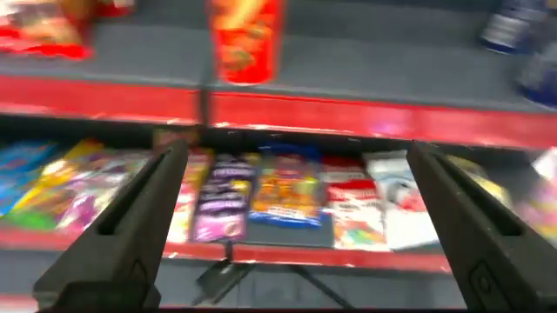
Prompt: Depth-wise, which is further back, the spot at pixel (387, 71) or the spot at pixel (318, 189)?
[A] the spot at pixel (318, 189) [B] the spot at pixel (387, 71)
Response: A

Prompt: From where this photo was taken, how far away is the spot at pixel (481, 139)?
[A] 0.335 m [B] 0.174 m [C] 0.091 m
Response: A

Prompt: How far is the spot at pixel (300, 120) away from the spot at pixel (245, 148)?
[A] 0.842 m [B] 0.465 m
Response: B

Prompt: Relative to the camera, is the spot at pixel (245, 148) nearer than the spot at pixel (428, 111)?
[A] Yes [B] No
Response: B

